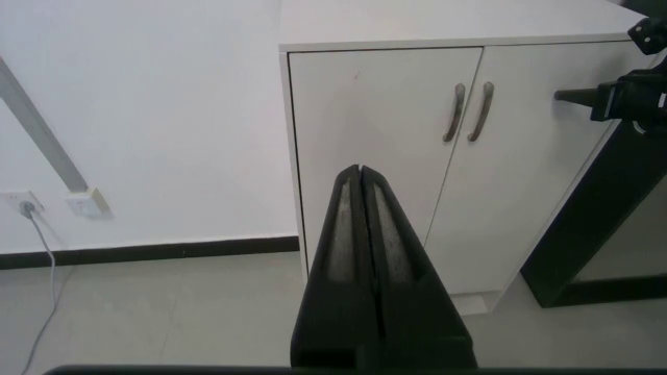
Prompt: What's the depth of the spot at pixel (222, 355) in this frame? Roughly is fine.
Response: Roughly 34 inches.

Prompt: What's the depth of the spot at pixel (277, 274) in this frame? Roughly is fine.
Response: Roughly 40 inches.

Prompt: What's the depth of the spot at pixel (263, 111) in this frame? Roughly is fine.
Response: Roughly 29 inches.

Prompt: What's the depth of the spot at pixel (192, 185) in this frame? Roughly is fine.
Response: Roughly 34 inches.

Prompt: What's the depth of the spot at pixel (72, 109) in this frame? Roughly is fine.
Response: Roughly 28 inches.

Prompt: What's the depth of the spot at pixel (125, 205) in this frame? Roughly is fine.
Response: Roughly 35 inches.

